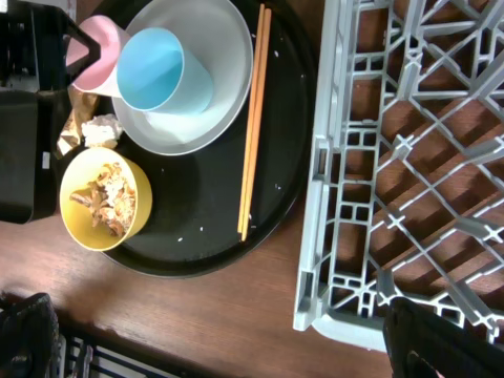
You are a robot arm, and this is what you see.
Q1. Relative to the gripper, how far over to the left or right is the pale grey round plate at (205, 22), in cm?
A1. left 1.4 cm

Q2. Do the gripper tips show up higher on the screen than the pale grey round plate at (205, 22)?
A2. no

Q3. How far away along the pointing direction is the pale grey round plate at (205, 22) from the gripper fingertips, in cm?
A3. 36.0 cm

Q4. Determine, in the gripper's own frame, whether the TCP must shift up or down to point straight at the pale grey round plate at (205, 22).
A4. up

